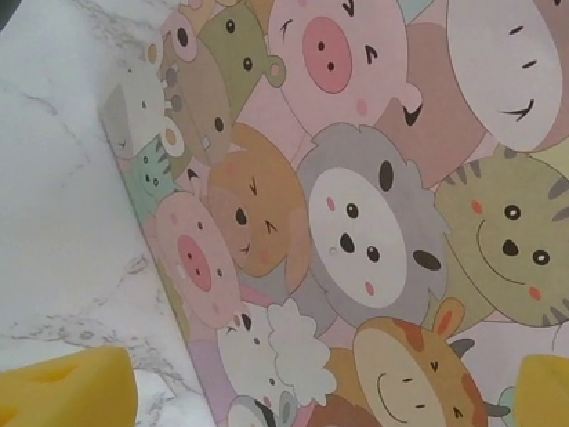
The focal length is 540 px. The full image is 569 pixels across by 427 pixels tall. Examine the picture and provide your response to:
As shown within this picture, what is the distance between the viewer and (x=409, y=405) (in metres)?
0.190

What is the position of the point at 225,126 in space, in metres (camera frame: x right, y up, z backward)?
(-0.024, 0.037, -0.230)

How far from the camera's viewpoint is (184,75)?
0.802ft

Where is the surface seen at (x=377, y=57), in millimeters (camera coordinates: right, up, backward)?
(30, 50, -173)

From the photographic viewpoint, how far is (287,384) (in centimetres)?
23.3

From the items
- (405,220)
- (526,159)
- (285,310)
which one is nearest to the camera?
(526,159)

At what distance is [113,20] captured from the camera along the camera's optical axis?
336 millimetres

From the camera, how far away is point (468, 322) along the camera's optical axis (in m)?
0.168

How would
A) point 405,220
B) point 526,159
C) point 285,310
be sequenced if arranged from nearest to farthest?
point 526,159 → point 405,220 → point 285,310

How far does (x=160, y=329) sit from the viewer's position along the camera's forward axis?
0.280 m

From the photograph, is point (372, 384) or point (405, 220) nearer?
point (405, 220)

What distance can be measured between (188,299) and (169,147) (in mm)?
75

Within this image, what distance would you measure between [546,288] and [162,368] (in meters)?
0.192

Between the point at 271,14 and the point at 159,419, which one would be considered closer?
the point at 271,14

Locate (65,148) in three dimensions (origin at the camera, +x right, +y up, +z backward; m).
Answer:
(-0.113, 0.034, -0.286)

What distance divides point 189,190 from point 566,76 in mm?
169

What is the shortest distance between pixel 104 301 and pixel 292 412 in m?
0.105

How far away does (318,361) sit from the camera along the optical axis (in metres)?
0.219

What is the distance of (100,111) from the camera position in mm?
307

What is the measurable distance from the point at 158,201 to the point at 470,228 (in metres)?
0.165

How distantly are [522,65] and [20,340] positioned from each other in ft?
0.737

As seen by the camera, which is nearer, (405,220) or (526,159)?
(526,159)

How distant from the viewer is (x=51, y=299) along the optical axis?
0.833 feet
